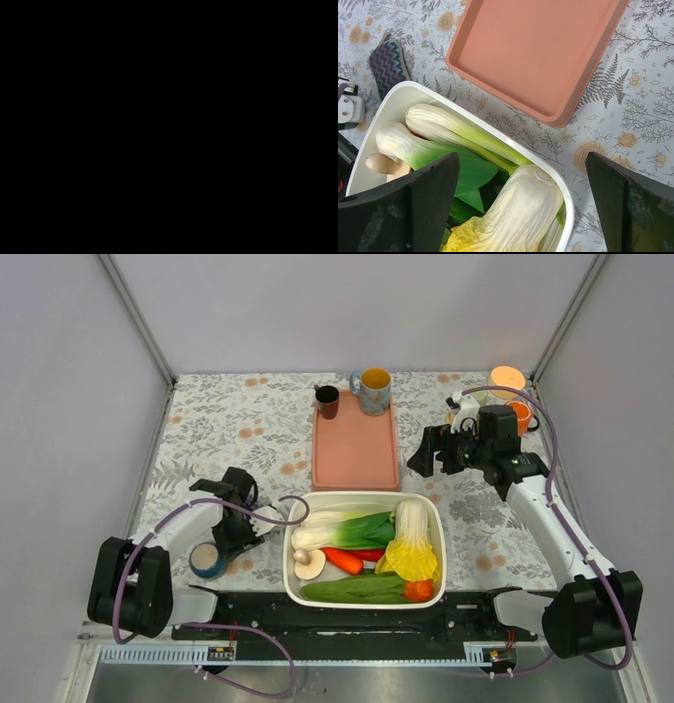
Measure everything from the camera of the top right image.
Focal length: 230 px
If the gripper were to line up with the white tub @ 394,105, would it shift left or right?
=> left
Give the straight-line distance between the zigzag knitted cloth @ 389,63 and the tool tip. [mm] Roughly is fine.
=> 447
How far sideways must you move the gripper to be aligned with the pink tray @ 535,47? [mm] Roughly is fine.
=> right by 18
